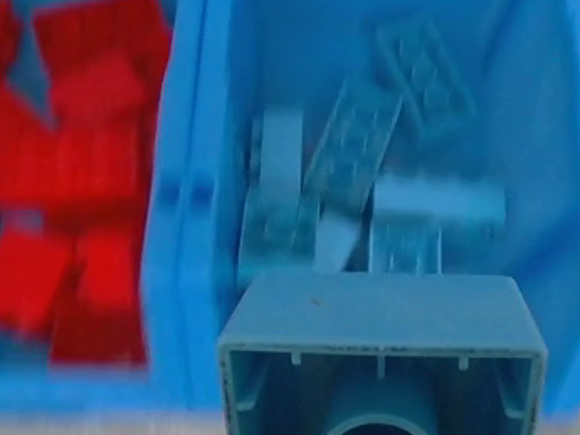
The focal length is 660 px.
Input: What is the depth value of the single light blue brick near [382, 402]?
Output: About 6.0 cm
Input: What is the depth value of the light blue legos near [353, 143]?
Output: About 32.9 cm
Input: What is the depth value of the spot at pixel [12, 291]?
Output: About 29.2 cm
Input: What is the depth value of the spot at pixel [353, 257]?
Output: About 30.1 cm
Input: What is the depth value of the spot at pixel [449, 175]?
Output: About 35.0 cm
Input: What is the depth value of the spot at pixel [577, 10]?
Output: About 25.5 cm
